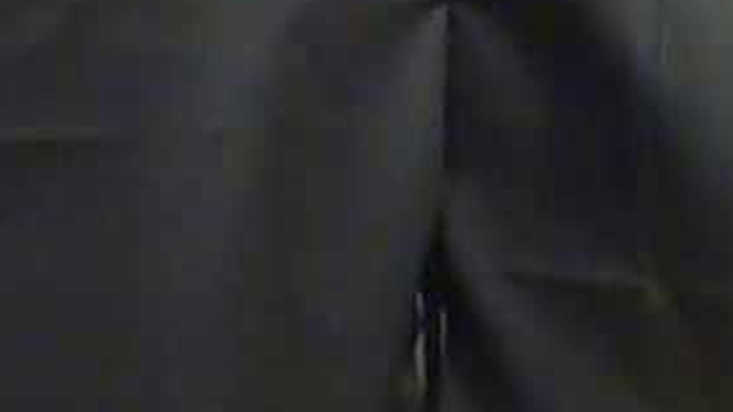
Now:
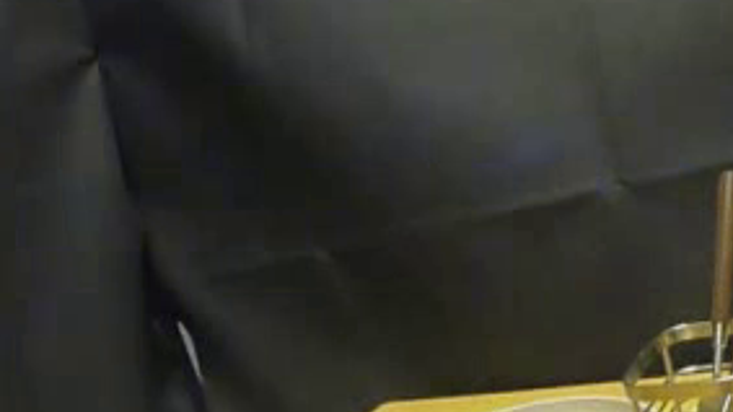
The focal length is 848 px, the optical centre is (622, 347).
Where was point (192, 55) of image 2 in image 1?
[575, 41]
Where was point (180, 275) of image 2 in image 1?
[473, 261]
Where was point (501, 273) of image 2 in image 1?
out of view
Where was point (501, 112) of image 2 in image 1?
out of view
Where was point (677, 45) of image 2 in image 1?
out of view
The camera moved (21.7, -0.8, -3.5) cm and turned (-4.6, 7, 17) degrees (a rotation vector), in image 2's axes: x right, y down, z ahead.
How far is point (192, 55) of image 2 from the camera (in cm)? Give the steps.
Same point in image 1: (575, 41)
Lens distortion: too large to triangulate
Estimated depth ≈ 79.3 cm
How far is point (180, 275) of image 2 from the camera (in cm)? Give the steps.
Same point in image 1: (473, 261)
Lens distortion: too large to triangulate
Estimated depth ≈ 89.4 cm
